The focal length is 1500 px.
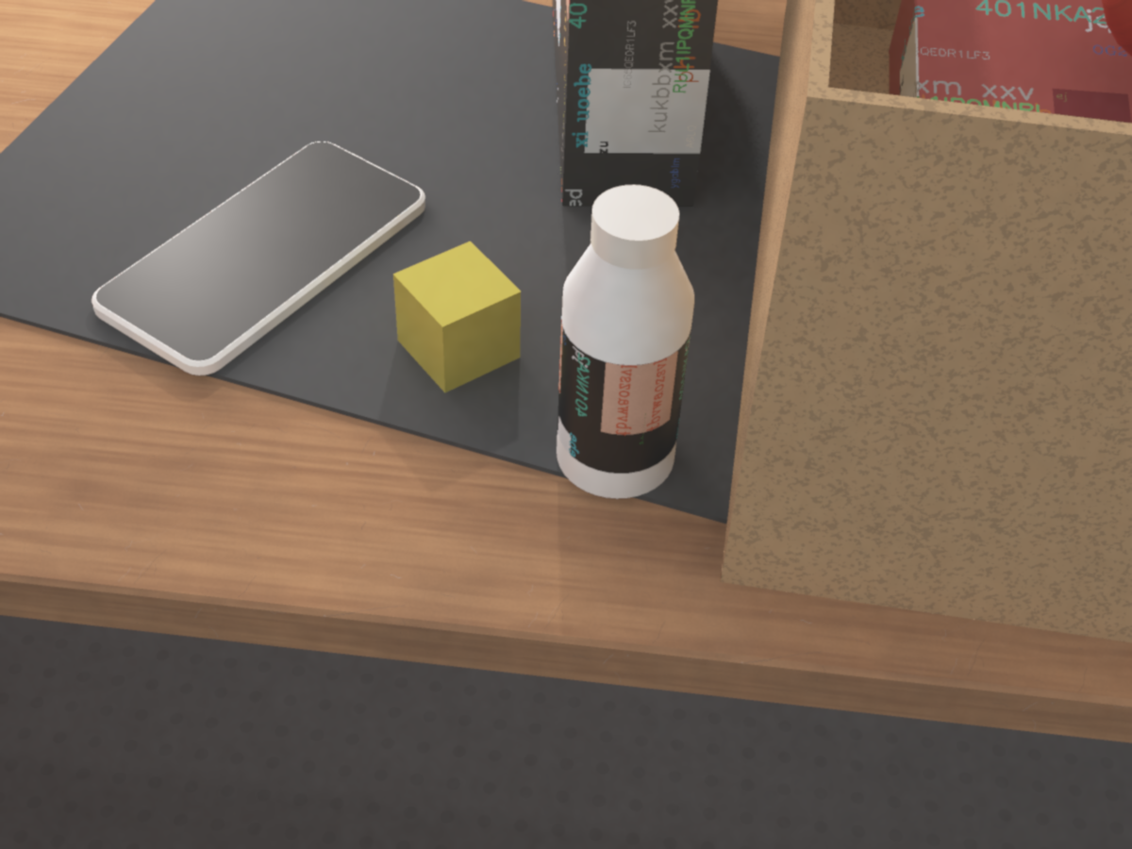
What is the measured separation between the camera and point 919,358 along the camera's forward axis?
47.1 cm

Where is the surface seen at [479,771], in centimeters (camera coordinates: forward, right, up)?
(137.0, -7.9, -31.7)

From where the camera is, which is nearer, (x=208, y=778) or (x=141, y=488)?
(x=141, y=488)

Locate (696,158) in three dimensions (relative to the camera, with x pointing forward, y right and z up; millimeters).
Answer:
(696, 61, 124)

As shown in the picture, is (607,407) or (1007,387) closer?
(1007,387)

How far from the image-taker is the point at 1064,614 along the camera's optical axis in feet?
1.81

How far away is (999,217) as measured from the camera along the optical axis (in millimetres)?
427

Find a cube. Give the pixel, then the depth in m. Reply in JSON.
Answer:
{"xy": [457, 315], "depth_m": 0.605}

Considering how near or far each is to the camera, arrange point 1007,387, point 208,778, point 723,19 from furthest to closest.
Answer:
point 208,778
point 723,19
point 1007,387

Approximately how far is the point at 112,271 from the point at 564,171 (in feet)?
0.69

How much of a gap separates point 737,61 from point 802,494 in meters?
0.35

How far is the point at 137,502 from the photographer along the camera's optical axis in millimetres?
587

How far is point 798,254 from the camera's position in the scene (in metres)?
0.45

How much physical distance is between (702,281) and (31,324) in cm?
29.7

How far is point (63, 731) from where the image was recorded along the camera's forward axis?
54.49 inches

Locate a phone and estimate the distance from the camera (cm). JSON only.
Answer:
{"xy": [258, 257], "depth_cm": 67.1}

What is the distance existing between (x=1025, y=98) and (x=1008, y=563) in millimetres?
185

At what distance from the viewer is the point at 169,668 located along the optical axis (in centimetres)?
143.4

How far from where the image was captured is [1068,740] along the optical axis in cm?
141.2
